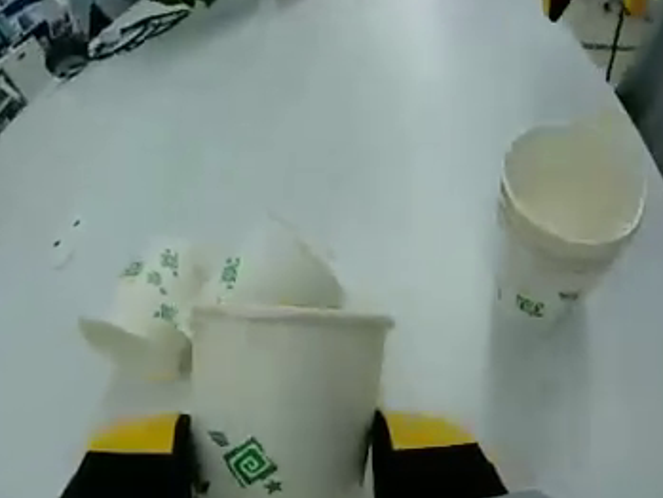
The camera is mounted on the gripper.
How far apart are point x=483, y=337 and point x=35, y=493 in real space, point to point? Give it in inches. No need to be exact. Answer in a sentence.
Between point x=483, y=337 and point x=35, y=493, the distance is 14 in.

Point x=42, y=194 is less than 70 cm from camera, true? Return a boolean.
true

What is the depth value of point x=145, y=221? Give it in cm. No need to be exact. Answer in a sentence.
Point x=145, y=221 is at a depth of 37 cm.

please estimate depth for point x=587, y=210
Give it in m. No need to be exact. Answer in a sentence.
In camera coordinates, point x=587, y=210 has a depth of 0.16 m.

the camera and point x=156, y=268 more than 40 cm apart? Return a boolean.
false

